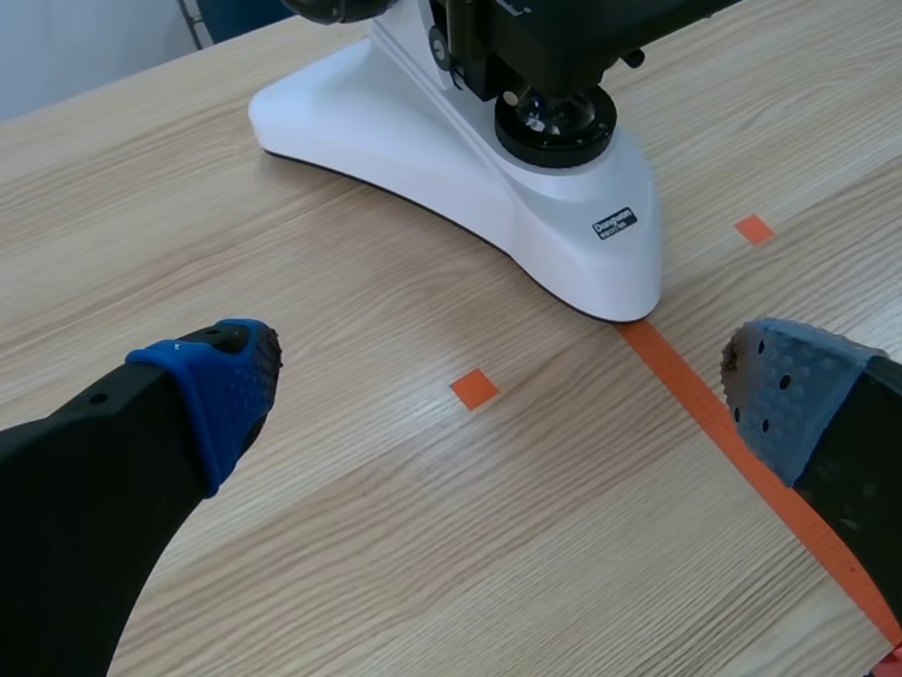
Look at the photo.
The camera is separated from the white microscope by 11.7 in.
